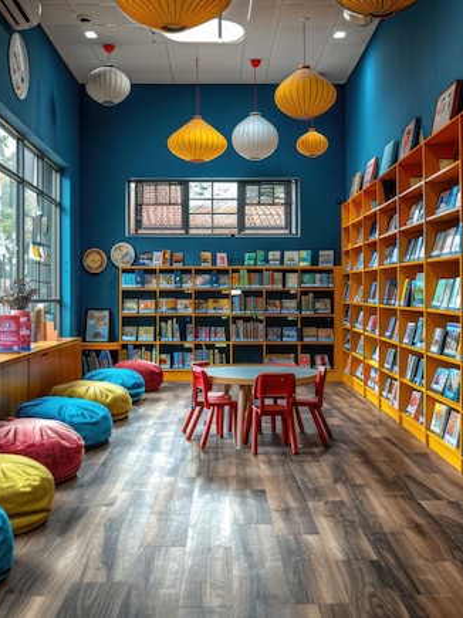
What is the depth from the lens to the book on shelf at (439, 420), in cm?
491.8
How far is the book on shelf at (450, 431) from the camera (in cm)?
460.2
